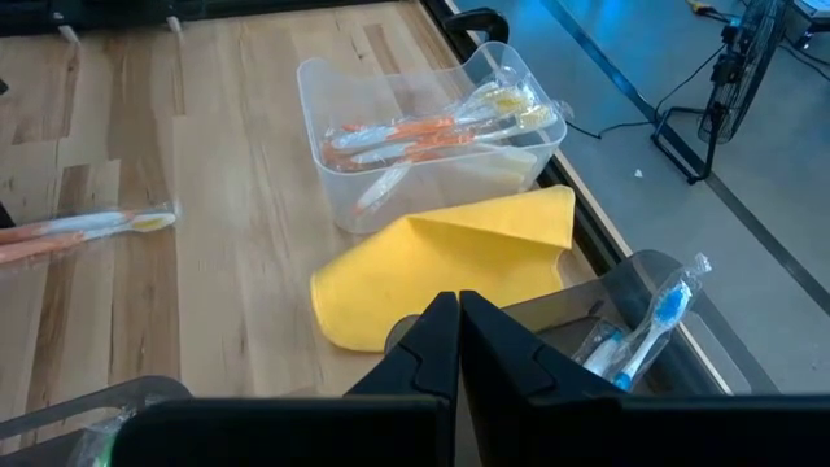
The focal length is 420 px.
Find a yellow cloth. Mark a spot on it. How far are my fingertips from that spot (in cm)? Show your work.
Where the fingertips would meet: pixel (463, 305), depth: about 10.9 cm
Yellow cloth: pixel (483, 247), depth: about 32.7 cm
Forward = object depth - fingertip depth = 32.7 - 10.9 = 21.8 cm
Right of the fingertips: about 3.6 cm
Down from the fingertips: about -0.8 cm
Straight-line distance = sqrt(forward^2 + right^2 + down^2) = sqrt(21.8^2 + 3.6^2 + (-0.8)^2) = 22.1 cm
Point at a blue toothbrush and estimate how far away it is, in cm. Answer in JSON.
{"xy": [669, 310], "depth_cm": 24.4}
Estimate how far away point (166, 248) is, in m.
0.33
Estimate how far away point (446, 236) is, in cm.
32.4
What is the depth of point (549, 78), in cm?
206.3
